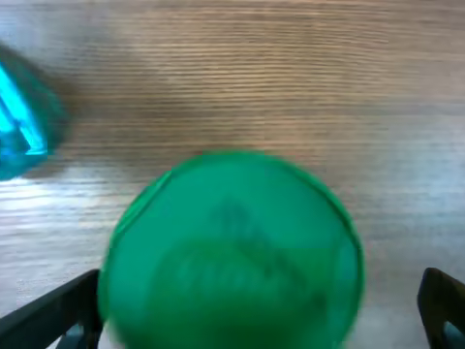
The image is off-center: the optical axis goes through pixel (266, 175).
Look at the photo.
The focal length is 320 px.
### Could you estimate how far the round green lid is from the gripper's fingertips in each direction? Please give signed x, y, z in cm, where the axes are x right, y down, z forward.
(-0.7, -1.0, -1.8)

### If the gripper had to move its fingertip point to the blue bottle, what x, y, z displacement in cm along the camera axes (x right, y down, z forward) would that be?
(-10.1, -5.8, 2.9)

